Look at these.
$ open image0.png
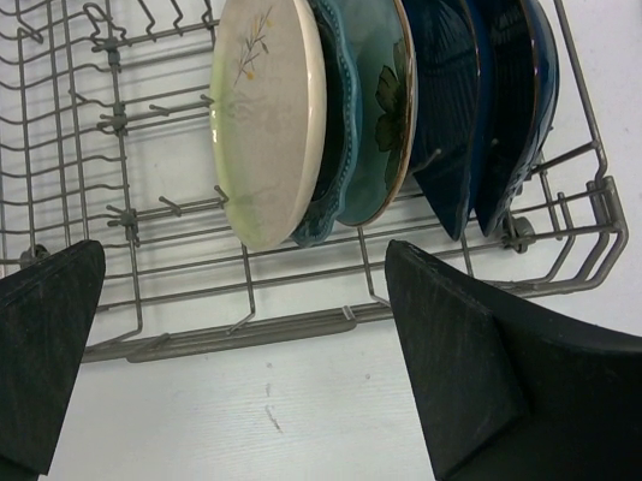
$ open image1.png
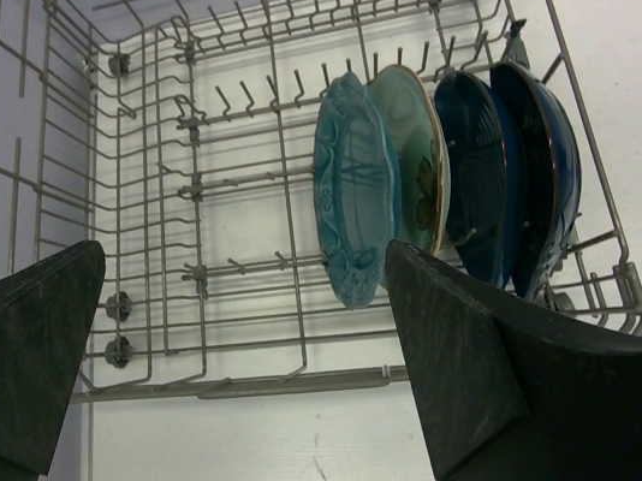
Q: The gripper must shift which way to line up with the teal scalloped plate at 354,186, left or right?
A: right
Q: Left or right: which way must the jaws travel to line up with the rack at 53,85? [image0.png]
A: left
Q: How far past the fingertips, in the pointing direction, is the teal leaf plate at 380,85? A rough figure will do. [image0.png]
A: approx. 18 centimetres
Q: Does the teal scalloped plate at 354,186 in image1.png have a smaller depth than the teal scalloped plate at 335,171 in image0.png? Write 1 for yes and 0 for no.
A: 0
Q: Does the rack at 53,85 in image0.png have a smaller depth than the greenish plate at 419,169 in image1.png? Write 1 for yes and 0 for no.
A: 0
